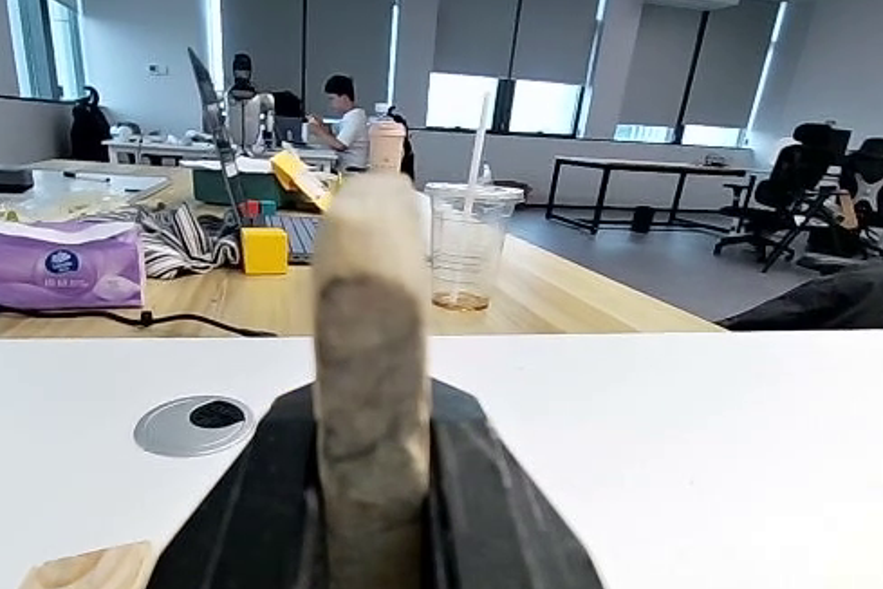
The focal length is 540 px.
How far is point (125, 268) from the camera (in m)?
0.413
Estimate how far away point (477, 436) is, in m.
0.069
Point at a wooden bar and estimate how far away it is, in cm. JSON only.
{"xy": [374, 336], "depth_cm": 5.7}
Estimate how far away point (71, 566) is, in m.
0.152
